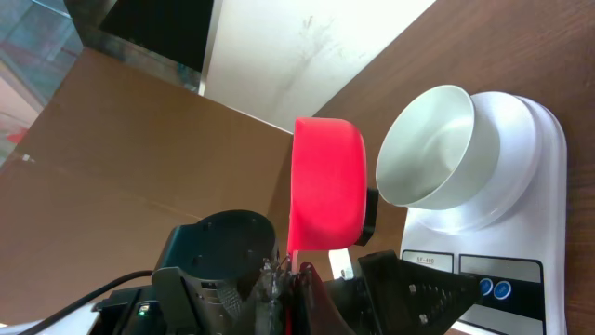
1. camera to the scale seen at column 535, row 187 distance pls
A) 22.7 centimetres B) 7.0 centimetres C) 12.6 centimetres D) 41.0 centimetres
A
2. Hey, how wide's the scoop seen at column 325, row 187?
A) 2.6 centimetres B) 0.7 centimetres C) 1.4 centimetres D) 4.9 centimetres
A
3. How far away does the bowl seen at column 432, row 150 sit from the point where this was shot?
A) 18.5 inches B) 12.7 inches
B
